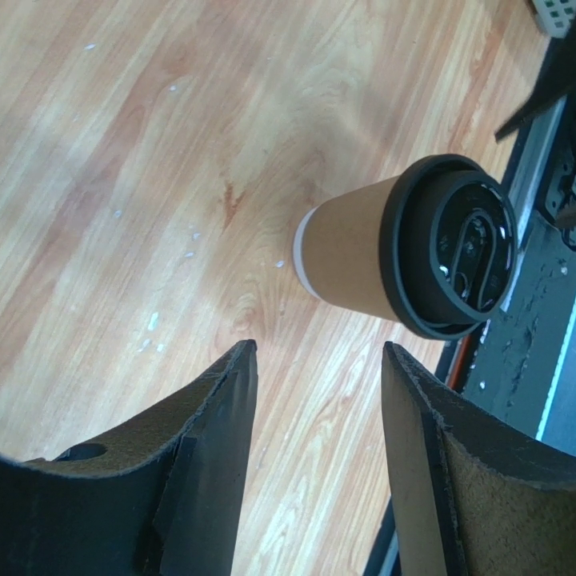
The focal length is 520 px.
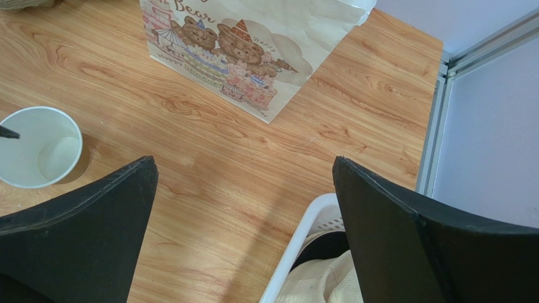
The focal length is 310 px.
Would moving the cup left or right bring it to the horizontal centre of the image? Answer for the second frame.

right

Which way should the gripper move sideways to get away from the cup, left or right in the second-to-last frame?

left

